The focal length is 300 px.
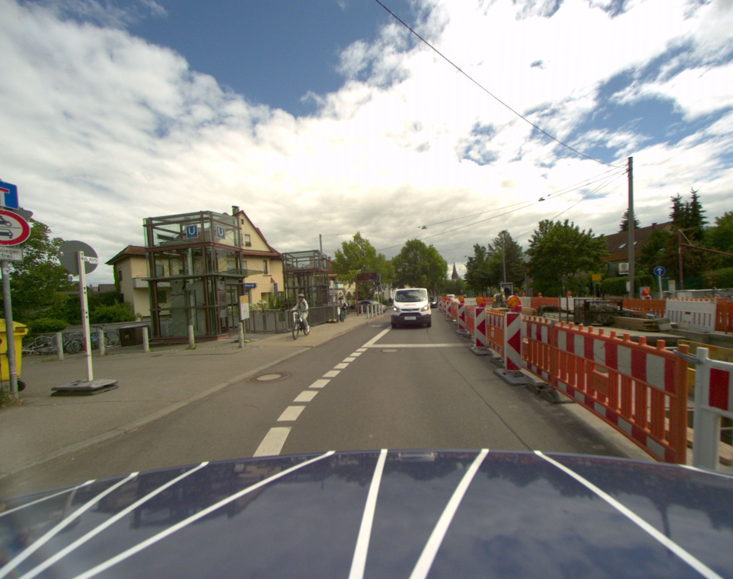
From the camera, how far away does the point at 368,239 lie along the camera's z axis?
45.1m

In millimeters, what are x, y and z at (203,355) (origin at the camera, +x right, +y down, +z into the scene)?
(-5047, 2063, 9601)

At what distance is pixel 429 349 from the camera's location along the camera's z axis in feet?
29.9

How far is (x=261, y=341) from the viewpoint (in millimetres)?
11605

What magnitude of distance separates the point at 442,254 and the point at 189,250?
43.0 m

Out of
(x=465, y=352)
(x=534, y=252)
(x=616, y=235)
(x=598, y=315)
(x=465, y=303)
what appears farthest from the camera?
(x=616, y=235)

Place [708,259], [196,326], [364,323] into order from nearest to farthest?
[196,326]
[364,323]
[708,259]

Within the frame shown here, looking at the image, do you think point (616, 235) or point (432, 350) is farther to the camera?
point (616, 235)

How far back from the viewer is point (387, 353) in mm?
8862

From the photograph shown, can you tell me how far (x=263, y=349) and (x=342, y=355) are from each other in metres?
2.93

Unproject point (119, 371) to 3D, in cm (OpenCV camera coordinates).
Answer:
(-643, 216, 818)

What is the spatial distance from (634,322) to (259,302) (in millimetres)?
32157

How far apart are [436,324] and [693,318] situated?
1025 centimetres

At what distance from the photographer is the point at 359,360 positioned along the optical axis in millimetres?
8008

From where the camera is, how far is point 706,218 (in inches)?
959

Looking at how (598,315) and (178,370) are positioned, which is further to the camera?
(598,315)

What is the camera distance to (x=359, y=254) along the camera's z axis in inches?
1900

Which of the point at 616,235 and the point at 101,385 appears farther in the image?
the point at 616,235

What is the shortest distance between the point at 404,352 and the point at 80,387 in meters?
7.56

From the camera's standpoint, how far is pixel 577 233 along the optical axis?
3390 cm

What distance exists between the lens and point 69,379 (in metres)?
7.69

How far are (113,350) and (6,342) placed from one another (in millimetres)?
8993

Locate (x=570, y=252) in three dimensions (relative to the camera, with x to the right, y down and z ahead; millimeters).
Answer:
(24353, -4444, 34217)
